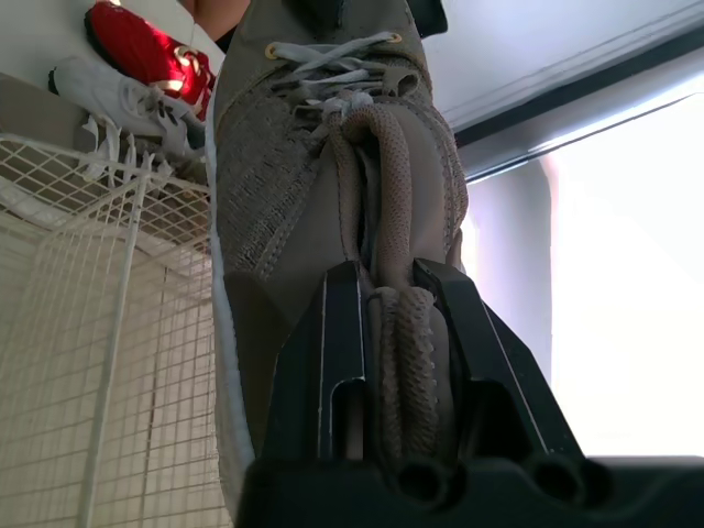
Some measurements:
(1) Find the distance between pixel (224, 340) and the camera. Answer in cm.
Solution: Relative to the camera, pixel (224, 340) sits at a depth of 10 cm.
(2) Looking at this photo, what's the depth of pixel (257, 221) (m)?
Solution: Measured from the camera, pixel (257, 221) is 0.12 m away.
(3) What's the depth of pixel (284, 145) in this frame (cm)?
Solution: The camera is separated from pixel (284, 145) by 13 cm.
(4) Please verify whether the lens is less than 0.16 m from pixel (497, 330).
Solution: Yes
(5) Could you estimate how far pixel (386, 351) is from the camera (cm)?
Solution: Pixel (386, 351) sits 7 cm from the camera.
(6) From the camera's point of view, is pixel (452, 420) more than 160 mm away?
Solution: No
